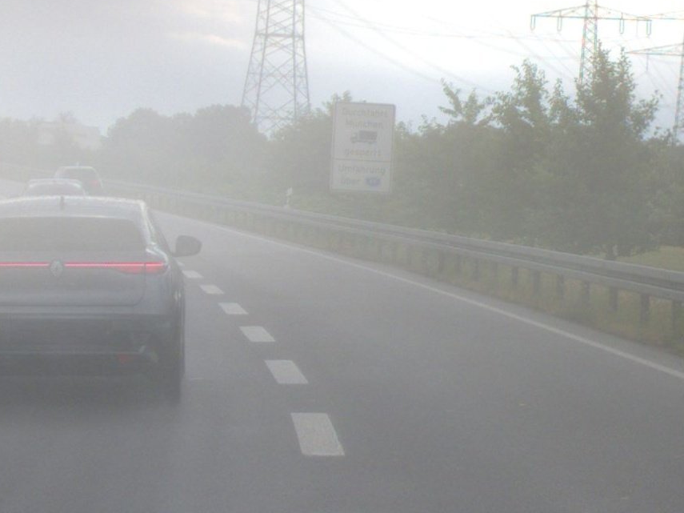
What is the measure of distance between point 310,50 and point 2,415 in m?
51.9

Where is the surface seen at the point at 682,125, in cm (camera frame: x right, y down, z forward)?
(726, -277, 5843)

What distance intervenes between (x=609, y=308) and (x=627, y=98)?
26150 millimetres

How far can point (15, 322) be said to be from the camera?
60.4 feet

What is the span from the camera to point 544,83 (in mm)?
70295

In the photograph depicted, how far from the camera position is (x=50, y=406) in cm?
1852

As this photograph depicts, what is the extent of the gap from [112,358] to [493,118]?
6081 centimetres

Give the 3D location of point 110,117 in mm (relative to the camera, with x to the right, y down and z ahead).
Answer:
(-1567, -934, 18475)

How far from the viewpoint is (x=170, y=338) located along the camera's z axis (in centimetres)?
1855

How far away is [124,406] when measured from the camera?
1839cm

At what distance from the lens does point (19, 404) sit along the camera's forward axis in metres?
18.4

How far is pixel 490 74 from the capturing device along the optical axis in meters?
70.2

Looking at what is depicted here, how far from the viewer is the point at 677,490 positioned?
14498mm

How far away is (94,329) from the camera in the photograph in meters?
18.4

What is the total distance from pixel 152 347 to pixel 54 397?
0.74m

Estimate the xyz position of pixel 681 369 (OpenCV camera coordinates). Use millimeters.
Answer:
(2995, 985, 24244)
